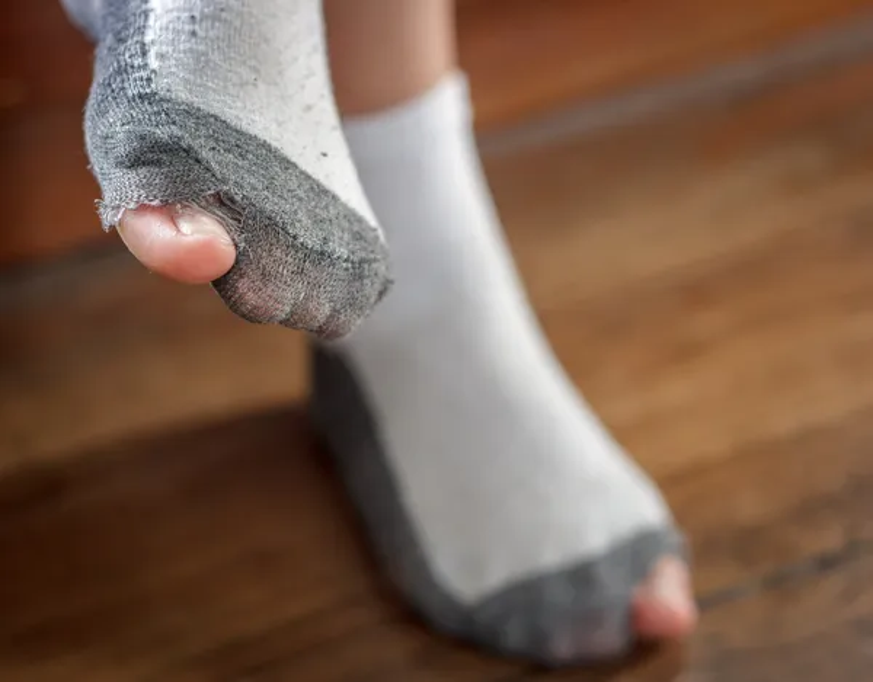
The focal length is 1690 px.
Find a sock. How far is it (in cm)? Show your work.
Location: (479, 420)
Opposite edges: (379, 115), (557, 660)
Size in pixels = √((557 − 379)² + (660 − 115)²) = 573 px
Actual size ≈ 20.0 cm
Distance from the camera = focal length × actual size ÷ size in pixels = 1690 × 20.0 ÷ 573 = 59.0 cm
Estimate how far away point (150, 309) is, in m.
0.741
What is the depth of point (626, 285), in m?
0.750
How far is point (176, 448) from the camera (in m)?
0.657
